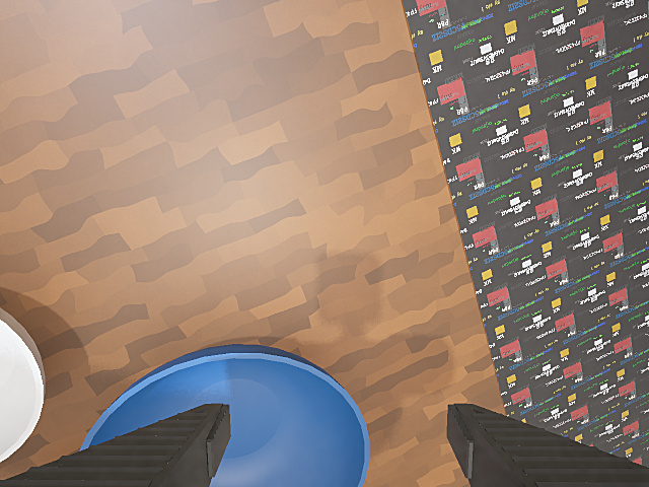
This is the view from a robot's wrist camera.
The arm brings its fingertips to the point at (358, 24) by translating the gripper 1 centimeter right, 14 centimeters up and 12 centimeters forward.
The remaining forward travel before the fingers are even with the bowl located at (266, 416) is 14 centimeters.
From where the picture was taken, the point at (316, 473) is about 25 centimeters away.
